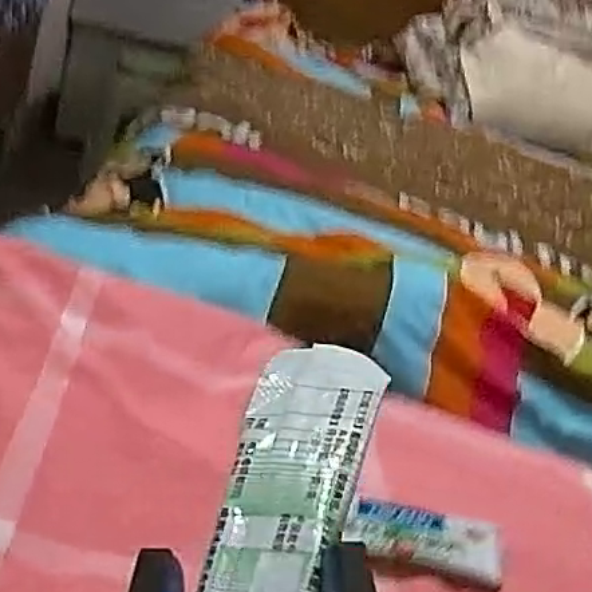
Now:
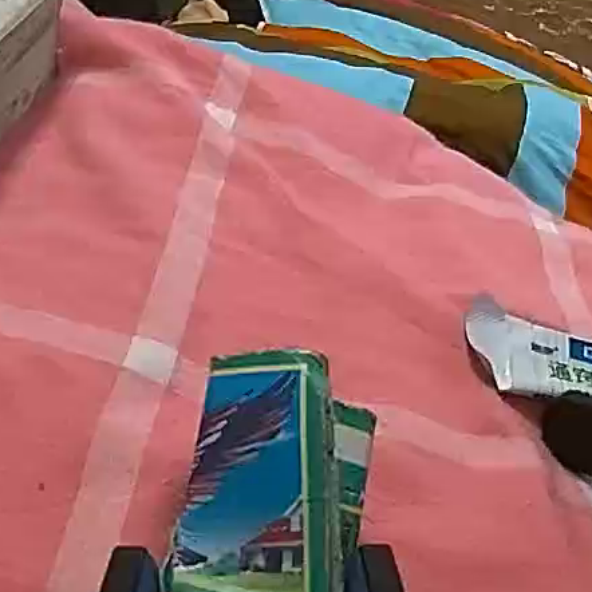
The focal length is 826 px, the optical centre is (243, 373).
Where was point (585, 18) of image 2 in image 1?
[483, 174]
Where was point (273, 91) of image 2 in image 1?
[122, 300]
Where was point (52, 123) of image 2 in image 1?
out of view
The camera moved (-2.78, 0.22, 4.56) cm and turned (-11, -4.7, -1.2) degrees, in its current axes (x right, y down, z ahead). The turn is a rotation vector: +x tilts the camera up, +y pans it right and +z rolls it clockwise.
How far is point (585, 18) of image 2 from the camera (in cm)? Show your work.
In image 1: (483, 174)
Lens distortion: too large to triangulate
Depth ≈ 115.3 cm
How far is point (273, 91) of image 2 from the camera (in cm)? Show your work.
In image 1: (122, 300)
Lens distortion: too large to triangulate
Depth ≈ 24.5 cm
